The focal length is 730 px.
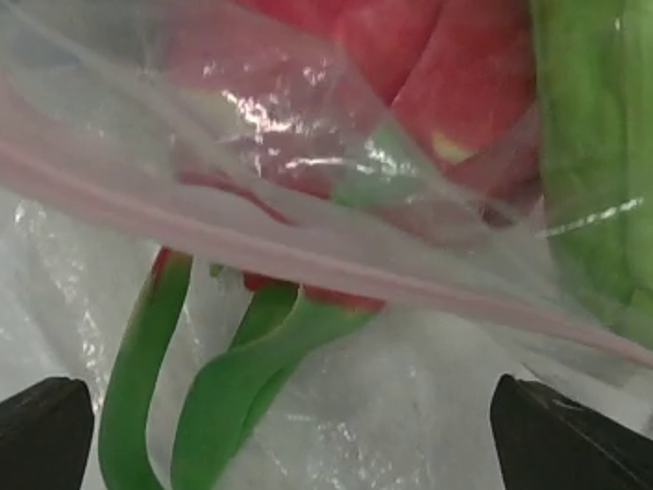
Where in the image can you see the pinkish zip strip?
(4, 102)

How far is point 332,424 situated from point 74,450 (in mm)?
83

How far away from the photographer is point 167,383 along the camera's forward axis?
7.79 inches

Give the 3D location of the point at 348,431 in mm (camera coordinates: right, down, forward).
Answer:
(7, 53, 199)

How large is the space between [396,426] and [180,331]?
0.07 metres

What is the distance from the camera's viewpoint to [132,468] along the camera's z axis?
167 mm

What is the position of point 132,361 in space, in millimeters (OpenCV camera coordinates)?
(-45, 28, 167)

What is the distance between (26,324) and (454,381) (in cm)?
12.3

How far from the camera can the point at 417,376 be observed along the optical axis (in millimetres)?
200

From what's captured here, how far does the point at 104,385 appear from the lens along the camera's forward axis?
0.20m

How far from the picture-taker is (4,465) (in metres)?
0.10

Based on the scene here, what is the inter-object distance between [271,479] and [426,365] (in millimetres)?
54

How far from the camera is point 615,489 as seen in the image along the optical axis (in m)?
0.09

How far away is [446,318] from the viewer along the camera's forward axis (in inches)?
7.91

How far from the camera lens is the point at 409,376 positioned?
0.656 ft
